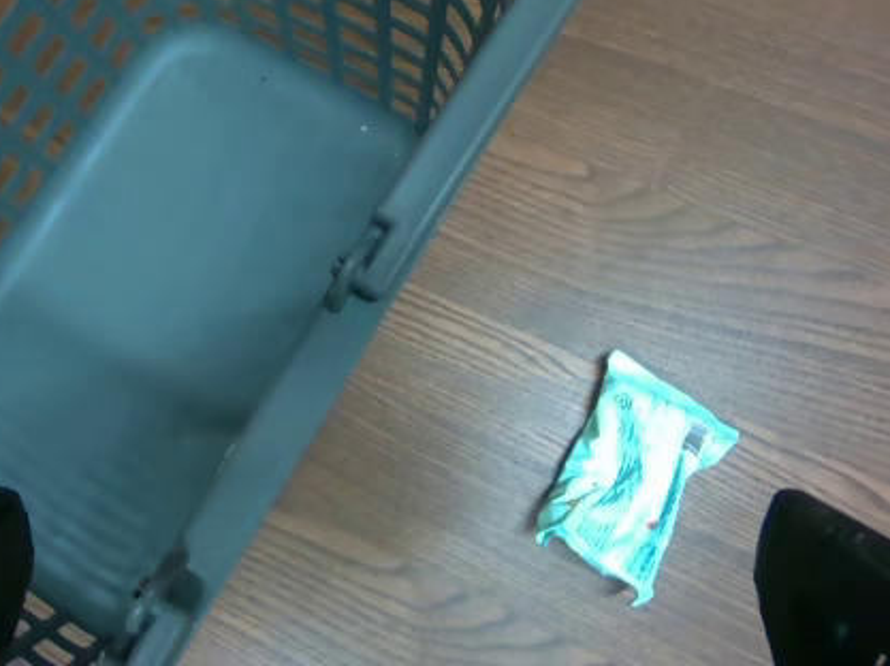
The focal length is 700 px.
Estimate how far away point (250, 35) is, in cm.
46.5
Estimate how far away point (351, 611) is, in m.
0.426
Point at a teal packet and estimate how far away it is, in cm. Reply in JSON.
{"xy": [656, 438], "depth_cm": 40.4}
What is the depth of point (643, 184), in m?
0.464
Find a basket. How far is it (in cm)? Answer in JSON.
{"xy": [94, 124], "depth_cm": 46.7}
